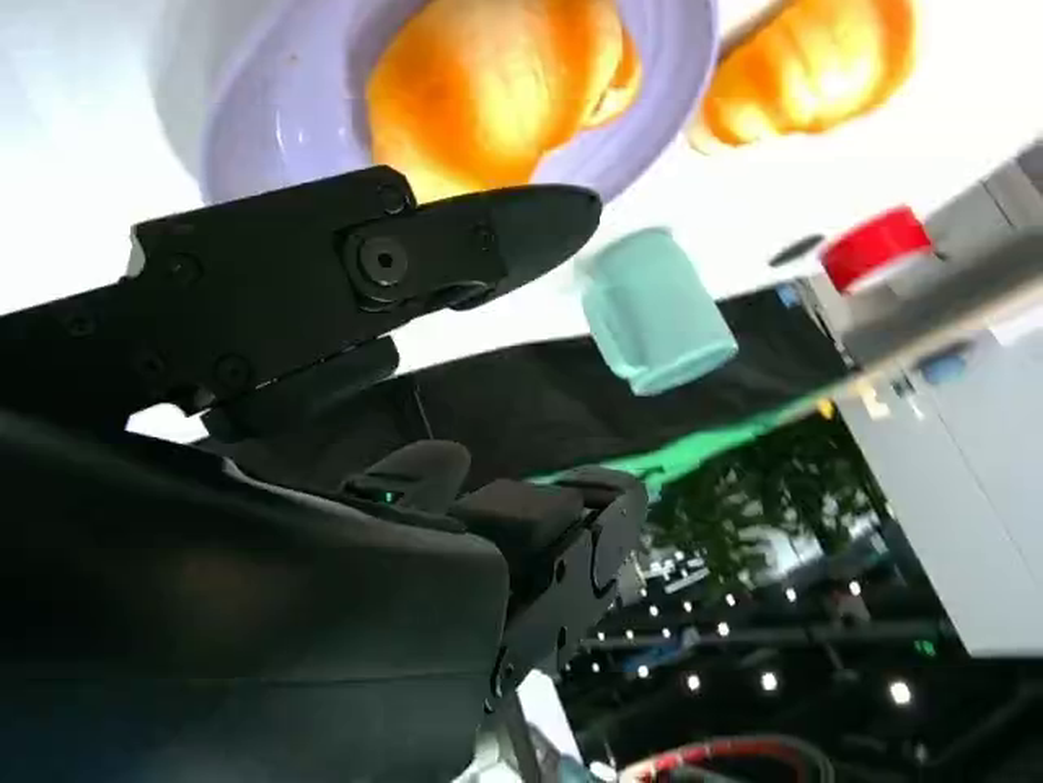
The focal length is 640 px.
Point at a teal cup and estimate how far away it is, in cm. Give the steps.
Position in the image: (660, 333)
Edge pixels: (597, 343), (701, 285)
Size in the image = sqrt((701 - 597)^2 + (343 - 285)^2) = 119 px
Physical size: about 8.3 cm
Distance from the camera = focal length * physical size / size in the image = 640 * 8.3 / 119 = 44.6 cm
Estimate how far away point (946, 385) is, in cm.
218.1
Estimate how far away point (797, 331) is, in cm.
105.1
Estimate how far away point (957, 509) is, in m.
2.351
